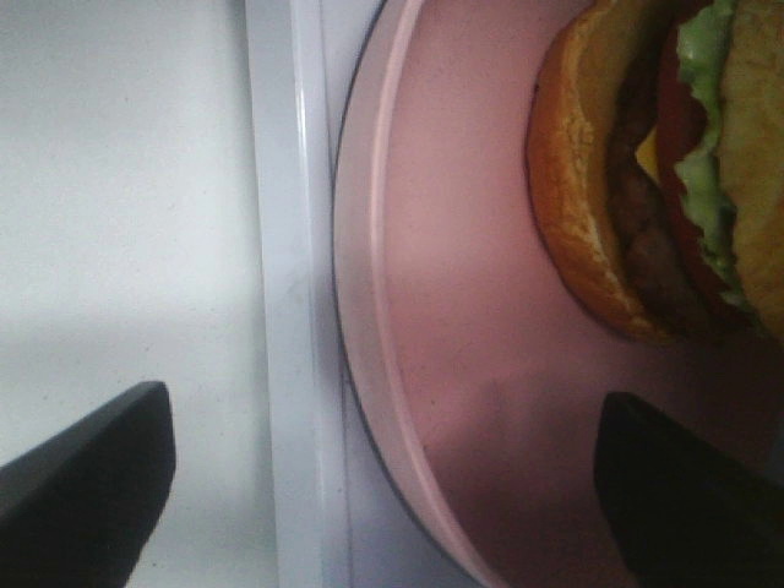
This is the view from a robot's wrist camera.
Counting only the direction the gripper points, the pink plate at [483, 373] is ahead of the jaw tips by 4.8 cm.
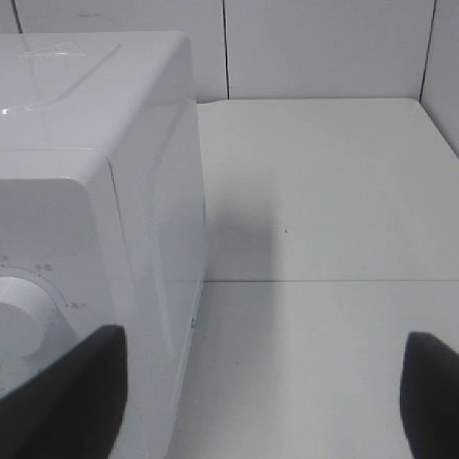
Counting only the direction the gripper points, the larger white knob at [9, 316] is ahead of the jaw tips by 10.7 cm.
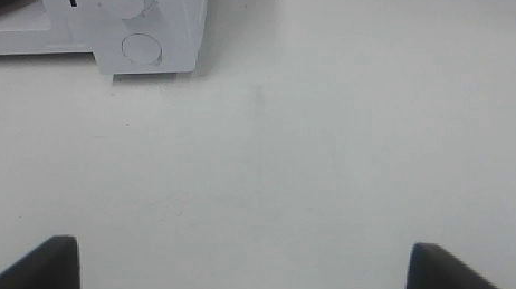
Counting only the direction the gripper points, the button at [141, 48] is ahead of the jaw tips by 39.3 cm.
